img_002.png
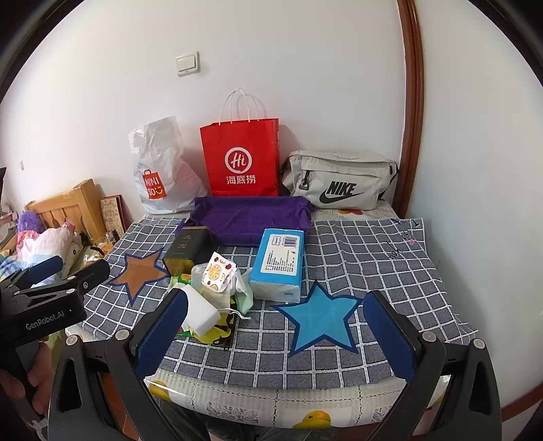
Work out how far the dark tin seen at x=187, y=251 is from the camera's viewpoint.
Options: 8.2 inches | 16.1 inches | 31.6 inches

16.1 inches

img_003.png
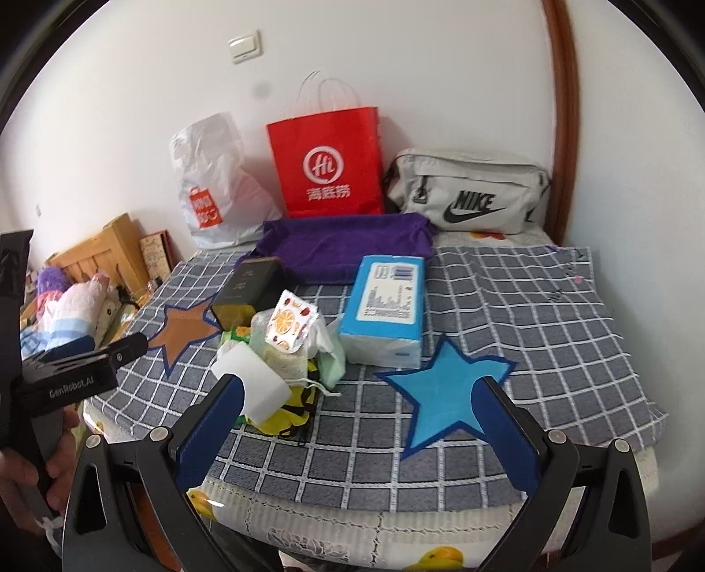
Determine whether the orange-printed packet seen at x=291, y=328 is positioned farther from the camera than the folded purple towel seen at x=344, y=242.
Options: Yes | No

No

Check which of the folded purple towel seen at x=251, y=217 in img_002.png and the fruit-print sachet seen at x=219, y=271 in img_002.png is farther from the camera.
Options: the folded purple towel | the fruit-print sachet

the folded purple towel

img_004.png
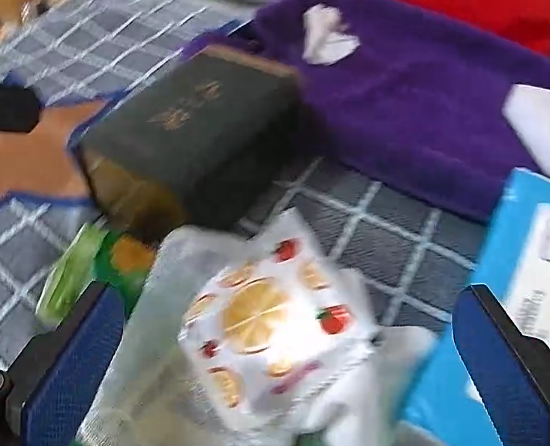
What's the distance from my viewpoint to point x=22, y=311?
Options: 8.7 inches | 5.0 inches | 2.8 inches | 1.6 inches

8.7 inches

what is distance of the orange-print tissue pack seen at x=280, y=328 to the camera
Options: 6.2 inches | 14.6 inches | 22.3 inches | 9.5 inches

6.2 inches

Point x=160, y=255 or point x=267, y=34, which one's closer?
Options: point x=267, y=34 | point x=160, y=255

point x=160, y=255

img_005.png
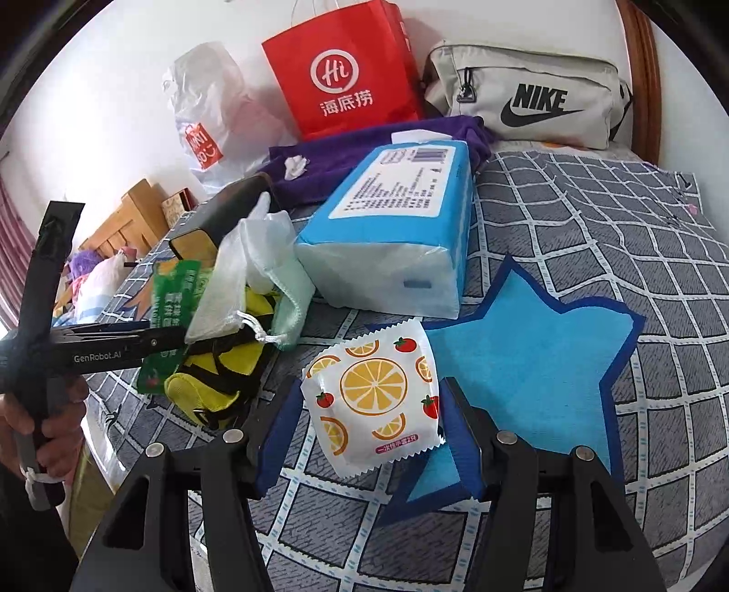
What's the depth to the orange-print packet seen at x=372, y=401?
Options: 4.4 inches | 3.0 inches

4.4 inches

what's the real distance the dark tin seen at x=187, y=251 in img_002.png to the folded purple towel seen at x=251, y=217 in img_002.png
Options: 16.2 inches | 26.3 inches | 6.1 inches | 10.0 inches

10.0 inches

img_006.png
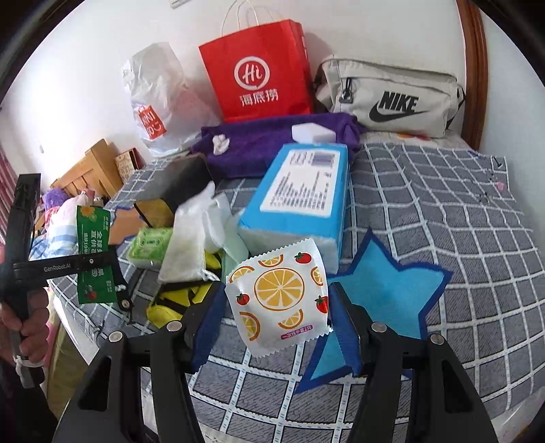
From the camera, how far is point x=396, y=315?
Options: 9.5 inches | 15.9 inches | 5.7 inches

5.7 inches

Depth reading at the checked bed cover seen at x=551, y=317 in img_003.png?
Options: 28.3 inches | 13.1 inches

13.1 inches

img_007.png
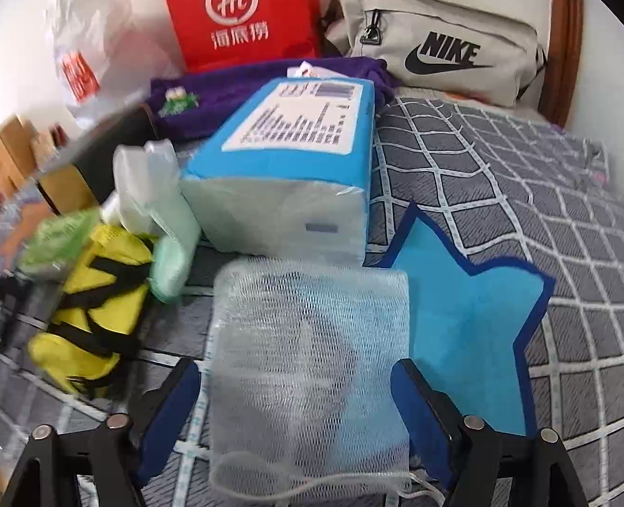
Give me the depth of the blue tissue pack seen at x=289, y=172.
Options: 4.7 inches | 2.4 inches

4.7 inches

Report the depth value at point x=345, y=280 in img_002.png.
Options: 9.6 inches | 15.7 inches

15.7 inches

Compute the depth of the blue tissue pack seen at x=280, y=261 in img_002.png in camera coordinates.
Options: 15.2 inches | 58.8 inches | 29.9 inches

15.2 inches

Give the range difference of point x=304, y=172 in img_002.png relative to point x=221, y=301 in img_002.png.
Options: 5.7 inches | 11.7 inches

11.7 inches

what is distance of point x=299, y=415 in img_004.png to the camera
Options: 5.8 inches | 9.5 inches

5.8 inches

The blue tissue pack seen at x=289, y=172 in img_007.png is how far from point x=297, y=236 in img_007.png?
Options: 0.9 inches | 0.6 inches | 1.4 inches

1.4 inches

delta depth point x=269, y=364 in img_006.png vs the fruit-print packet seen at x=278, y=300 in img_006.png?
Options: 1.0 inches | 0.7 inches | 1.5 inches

1.5 inches

